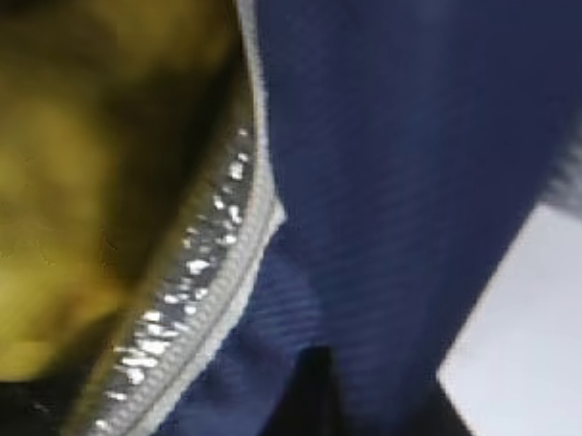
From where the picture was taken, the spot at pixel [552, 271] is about 24 centimetres away.
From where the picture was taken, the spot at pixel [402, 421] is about 10 centimetres away.
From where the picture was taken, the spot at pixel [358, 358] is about 11 centimetres away.
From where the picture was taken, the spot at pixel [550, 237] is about 24 centimetres away.
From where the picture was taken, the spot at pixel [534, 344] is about 25 centimetres away.
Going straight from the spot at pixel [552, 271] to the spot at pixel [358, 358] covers 14 centimetres.
